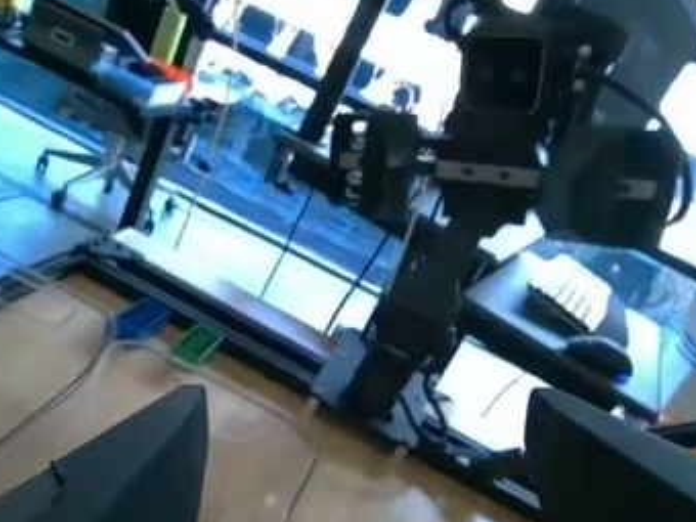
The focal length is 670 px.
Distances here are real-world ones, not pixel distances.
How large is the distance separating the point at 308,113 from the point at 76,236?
1881 mm

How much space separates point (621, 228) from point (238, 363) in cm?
45.6

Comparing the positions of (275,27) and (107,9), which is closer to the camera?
(107,9)

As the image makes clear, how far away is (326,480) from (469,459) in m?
0.189

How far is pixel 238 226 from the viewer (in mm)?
3387

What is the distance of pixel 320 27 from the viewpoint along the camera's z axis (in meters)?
3.379

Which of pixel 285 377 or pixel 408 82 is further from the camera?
pixel 408 82

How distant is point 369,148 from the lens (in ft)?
1.378

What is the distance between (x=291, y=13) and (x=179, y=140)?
4.062ft

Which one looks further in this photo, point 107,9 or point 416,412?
point 107,9

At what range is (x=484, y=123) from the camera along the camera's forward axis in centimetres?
44.1

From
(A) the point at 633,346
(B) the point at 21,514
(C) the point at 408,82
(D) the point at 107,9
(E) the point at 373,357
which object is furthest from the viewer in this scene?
(C) the point at 408,82

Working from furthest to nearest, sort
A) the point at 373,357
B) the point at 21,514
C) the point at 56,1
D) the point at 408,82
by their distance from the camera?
the point at 408,82 → the point at 56,1 → the point at 373,357 → the point at 21,514

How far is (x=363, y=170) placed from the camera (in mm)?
419

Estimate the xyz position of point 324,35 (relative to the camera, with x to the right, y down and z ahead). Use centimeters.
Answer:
(-12.7, -111.8, 338.2)

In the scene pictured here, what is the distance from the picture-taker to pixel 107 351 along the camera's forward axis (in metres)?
0.642

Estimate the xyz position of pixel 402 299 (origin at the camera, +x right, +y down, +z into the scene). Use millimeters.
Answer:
(54, 41, 686)

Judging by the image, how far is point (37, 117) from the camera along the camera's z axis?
11.513 ft

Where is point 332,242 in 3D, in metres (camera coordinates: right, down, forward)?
(-0.085, -0.088, 3.345)

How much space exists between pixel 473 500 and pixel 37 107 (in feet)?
11.411

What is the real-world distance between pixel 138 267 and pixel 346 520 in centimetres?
39.6

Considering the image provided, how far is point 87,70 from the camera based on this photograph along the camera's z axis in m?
1.959

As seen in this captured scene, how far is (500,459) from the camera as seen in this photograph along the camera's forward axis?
720 mm
